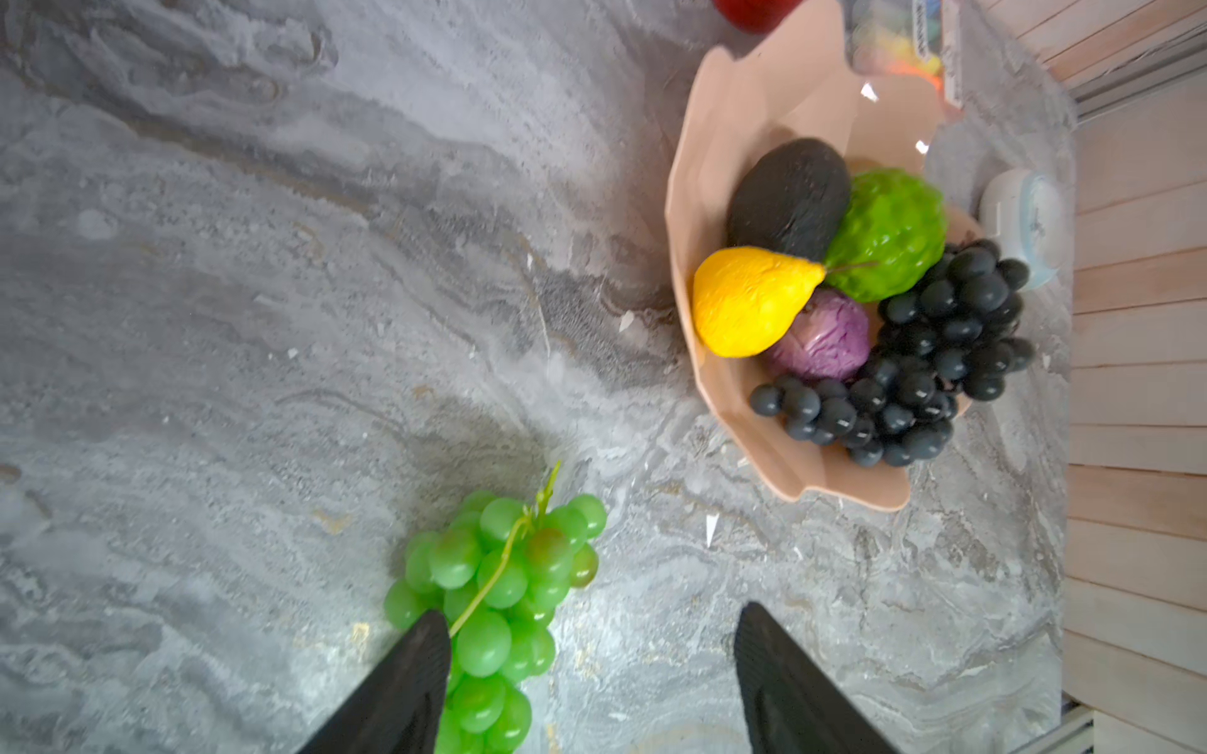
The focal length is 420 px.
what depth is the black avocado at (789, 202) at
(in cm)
Close to 22.3 centimeters.

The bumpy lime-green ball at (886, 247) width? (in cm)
That'd be about 5.5 centimeters.

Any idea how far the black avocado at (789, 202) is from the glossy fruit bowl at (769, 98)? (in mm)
Just about 64 millimeters.

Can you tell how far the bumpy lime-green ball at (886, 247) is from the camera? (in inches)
Maybe 9.1 inches.

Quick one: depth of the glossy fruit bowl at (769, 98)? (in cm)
It's 23.9 centimeters away.

